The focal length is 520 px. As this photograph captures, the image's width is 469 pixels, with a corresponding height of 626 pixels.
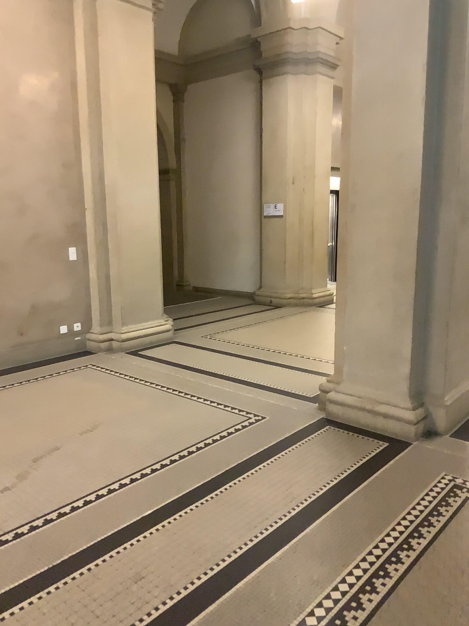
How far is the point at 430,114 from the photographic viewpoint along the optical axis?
11.4 feet

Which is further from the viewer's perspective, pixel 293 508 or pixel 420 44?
pixel 420 44

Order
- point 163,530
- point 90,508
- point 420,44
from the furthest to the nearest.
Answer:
point 420,44 > point 90,508 > point 163,530

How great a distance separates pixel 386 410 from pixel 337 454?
63 centimetres

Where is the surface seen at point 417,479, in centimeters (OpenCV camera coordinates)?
(109, 102, 306)

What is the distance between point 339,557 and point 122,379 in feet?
10.0

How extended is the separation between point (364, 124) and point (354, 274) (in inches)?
41.8

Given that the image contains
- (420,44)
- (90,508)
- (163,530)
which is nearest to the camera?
(163,530)

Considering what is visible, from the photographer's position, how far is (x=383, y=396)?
3822mm

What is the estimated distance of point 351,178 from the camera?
3.77 m

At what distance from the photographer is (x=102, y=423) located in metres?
3.96

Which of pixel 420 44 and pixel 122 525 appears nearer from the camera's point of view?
pixel 122 525

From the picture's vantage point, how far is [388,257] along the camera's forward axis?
3.68 meters

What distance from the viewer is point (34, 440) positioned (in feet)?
12.0

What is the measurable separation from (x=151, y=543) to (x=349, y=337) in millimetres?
2126

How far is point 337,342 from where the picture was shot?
13.1 ft

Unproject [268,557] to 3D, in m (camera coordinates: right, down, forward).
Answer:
(0.16, 1.15, 2.37)

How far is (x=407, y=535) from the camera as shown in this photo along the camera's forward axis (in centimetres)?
251

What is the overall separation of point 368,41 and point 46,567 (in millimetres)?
3701

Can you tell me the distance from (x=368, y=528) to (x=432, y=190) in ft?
7.42

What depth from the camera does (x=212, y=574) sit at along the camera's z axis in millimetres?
2254

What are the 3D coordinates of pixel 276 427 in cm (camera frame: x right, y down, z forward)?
(32, 91, 387)
